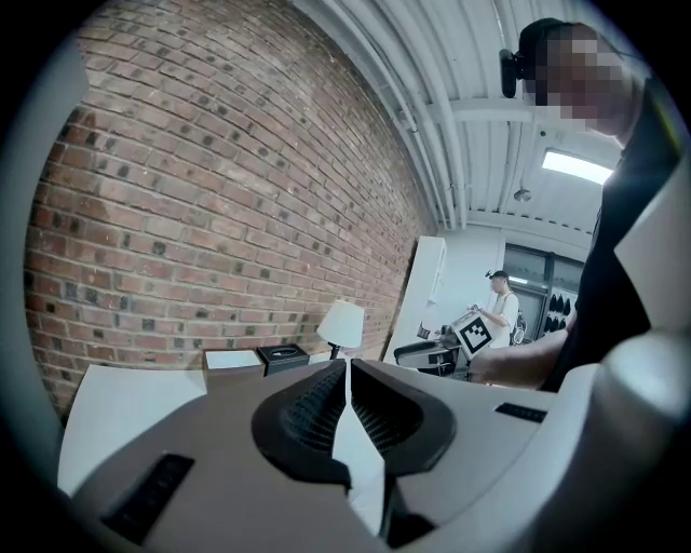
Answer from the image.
- depth excess of pixel column 452, row 259 over pixel column 222, row 257: 192 cm
- further back: pixel column 357, row 288 or pixel column 434, row 241: Pixel column 434, row 241
- depth at pixel column 393, row 306: 168 cm
- closest between pixel column 281, row 326 and pixel column 407, row 237: Pixel column 281, row 326
- distance from pixel column 452, row 259 to pixel column 357, row 288: 216 cm
